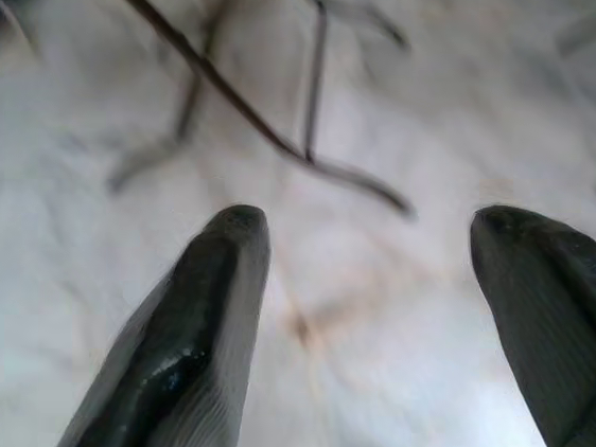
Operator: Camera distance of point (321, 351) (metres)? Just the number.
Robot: 0.743
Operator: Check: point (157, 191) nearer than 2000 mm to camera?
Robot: Yes
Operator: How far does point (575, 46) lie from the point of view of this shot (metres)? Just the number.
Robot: 0.962
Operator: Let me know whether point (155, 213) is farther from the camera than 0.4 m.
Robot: Yes
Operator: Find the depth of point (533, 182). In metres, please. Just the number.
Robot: 0.836
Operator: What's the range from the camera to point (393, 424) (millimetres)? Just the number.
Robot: 668
